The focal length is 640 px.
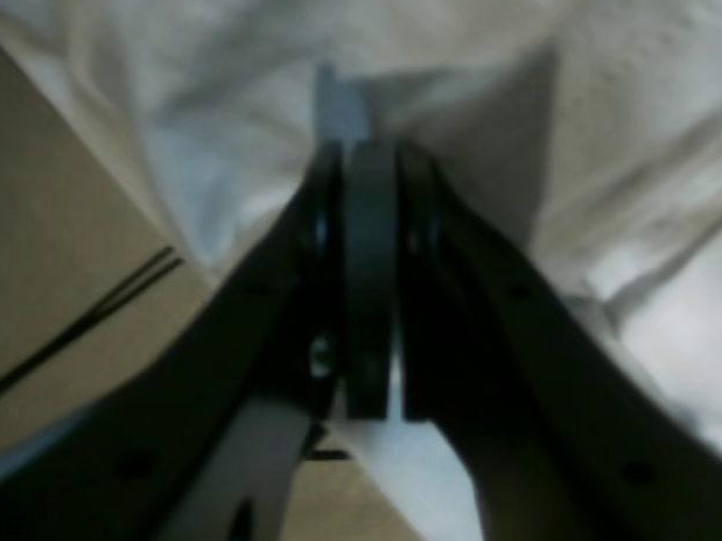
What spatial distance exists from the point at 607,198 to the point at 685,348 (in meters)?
0.026

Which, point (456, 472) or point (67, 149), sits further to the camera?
point (67, 149)

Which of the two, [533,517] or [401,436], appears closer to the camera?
[533,517]

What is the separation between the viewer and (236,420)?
66 mm

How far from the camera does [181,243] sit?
14.3cm

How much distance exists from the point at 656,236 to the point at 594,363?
3.7 cm

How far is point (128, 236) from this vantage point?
3.509ft

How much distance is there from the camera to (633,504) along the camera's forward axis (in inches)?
2.12

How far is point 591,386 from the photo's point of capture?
68mm

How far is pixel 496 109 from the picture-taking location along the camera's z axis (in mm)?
105

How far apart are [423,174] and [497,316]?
38 millimetres

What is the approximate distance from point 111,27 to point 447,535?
0.122 m

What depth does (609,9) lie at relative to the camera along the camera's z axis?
0.094 metres

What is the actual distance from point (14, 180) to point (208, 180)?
116.8 cm

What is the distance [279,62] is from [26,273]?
1226 mm

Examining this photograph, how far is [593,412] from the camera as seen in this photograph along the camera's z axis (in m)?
0.064

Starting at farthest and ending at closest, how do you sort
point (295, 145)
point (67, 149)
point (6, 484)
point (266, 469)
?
1. point (67, 149)
2. point (295, 145)
3. point (266, 469)
4. point (6, 484)

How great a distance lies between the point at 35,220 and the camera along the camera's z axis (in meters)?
1.145

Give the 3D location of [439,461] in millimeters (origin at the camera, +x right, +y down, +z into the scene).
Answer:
(15, 37, 126)

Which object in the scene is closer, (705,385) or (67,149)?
(705,385)

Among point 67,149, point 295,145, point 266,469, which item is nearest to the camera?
point 266,469

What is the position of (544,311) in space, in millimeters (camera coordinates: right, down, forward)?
(23, 5, 79)

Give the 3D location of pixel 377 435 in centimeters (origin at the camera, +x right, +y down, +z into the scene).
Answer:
(0.3, 3.3, 13.0)
